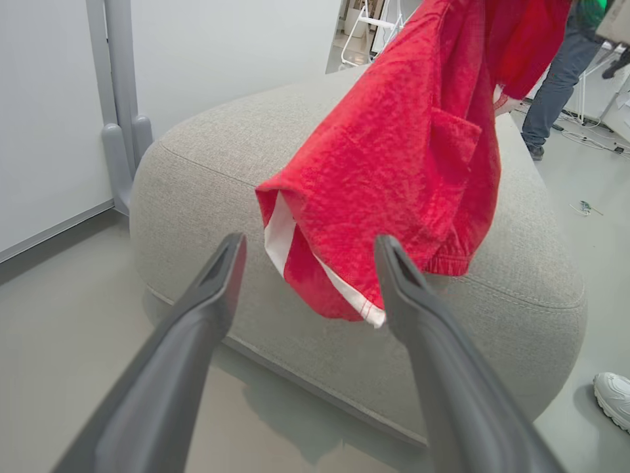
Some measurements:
Input: Judging by depth only, is point (244, 391) nearer to the viewer than the sofa at (208, 144)?
Output: No
Input: Would you say point (575, 183) or the garment at (405, 163) is farther from the camera? Use a full sentence.
Output: Of point (575, 183) and the garment at (405, 163), the one with the larger depth is point (575, 183).
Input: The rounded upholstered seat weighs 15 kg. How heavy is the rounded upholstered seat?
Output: 15 kg
Input: Which of point (264, 429) or point (245, 62) is the shorter distance from the camera? Use a full sentence.
Output: Between point (264, 429) and point (245, 62), the one that comes first in depth is point (264, 429).
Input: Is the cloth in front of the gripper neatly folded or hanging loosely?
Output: It is hanging loosely, with its lower edge turned over in places.
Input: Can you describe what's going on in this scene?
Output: Two gray gripper fingers point toward a piece of red fabric with a white strip along its edge, hanging in front of a rounded, light gray upholstered seat. White panels stand to the left on a smooth gray floor. In the background on the right, part of a person in blue-gray trousers is visible near some cables.
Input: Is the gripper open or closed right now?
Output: It's open.
